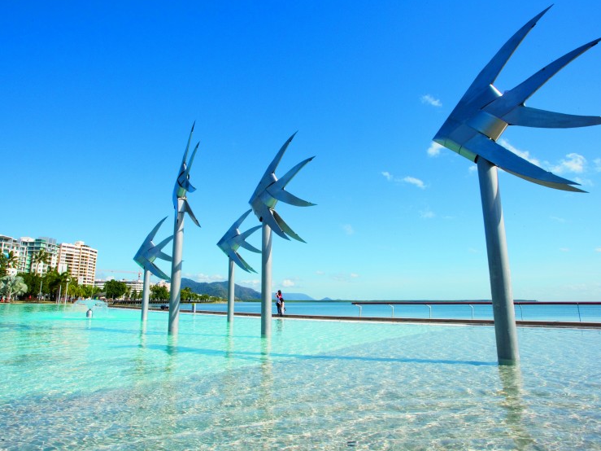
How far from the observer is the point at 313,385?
272 inches

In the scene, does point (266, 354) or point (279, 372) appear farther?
point (266, 354)

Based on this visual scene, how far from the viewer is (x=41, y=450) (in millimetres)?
3781

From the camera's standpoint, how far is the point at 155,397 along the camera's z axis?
19.3 feet

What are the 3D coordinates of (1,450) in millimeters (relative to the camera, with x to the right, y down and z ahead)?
(-2988, 2246, 3749)

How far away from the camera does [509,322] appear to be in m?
9.29

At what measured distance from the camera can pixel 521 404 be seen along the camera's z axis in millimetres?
5774

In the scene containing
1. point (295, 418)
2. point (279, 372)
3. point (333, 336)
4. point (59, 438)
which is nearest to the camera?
point (59, 438)

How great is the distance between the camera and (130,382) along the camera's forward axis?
6.94 metres

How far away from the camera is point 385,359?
394 inches

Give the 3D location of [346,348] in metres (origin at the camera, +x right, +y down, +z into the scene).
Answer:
(1.37, 3.79, 12.32)

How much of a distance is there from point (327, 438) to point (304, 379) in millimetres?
3181

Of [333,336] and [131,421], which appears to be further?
[333,336]

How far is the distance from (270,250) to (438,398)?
9.61m

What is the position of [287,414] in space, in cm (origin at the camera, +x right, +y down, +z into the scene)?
(-18, 246, 514)

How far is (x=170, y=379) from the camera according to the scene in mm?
7249

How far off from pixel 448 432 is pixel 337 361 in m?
5.37

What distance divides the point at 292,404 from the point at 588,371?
655 cm

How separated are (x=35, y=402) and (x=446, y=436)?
554 cm

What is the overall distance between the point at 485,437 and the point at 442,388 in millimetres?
2480

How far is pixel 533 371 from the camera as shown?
8.30m

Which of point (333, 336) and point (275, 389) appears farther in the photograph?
point (333, 336)

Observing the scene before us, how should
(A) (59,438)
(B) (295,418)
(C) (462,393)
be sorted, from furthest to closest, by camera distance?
(C) (462,393) → (B) (295,418) → (A) (59,438)
